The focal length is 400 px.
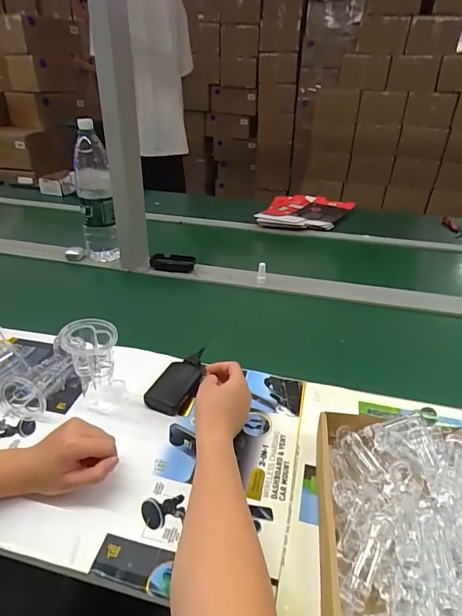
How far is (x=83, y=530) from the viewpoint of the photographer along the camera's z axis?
42.5 cm

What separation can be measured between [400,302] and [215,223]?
69.6cm

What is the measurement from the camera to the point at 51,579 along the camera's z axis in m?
0.527

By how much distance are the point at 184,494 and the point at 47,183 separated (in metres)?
1.515

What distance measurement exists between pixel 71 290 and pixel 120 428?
647mm

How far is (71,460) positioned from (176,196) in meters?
1.334

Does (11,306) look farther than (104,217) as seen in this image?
Yes

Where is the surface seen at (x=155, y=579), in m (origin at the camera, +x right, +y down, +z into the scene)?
(-0.074, 0.265, 0.388)

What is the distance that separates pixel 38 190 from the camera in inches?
64.78

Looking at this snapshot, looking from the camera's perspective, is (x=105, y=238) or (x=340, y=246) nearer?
(x=105, y=238)

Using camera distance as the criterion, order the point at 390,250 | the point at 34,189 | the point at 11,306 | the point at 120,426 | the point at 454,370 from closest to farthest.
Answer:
1. the point at 120,426
2. the point at 454,370
3. the point at 11,306
4. the point at 390,250
5. the point at 34,189

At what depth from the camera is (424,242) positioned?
1.240 m

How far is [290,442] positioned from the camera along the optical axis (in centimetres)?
53.3

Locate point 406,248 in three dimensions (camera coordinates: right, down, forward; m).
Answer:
(0.554, -0.186, 1.252)

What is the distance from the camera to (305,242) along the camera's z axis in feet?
4.276

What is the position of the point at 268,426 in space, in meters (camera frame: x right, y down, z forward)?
(0.053, 0.168, 0.562)

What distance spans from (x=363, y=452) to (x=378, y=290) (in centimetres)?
51.5

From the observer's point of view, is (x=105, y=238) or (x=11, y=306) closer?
(x=105, y=238)

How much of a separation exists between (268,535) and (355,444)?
0.485ft

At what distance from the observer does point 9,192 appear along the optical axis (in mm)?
1655

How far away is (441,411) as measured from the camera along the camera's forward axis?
1.895 ft

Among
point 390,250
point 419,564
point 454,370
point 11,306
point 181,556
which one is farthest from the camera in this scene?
point 390,250

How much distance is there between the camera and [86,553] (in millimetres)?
406
